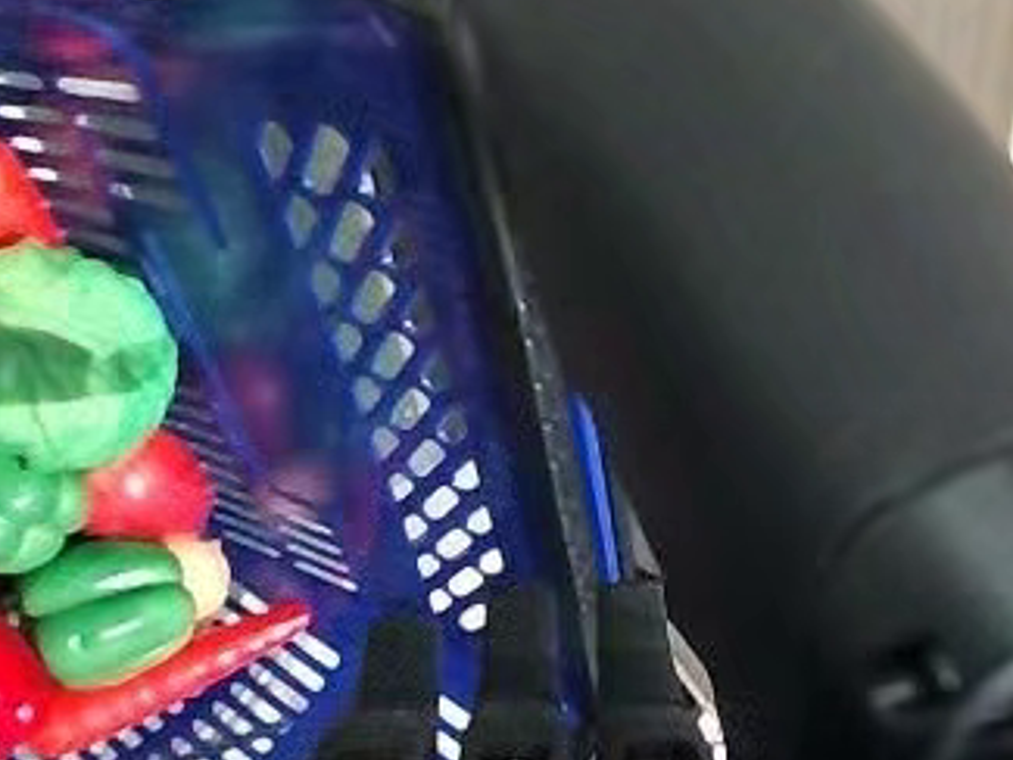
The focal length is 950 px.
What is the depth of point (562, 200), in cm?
7.5
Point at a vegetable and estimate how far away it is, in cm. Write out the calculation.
Location: (51, 347)
Edge pixels: (2, 446), (94, 263)
Size in the image = √((94 − 2)² + (446 − 263)²) = 205 px
Physical size ≈ 8.8 cm
Depth = focal length × physical size / size in the image = 950 × 8.8 / 205 = 40.8 cm
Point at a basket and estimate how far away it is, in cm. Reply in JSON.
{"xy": [191, 20], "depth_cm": 32.0}
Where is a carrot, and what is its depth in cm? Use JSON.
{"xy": [88, 714], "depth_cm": 49.0}
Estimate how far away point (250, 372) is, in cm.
45.2
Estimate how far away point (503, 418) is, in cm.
37.1
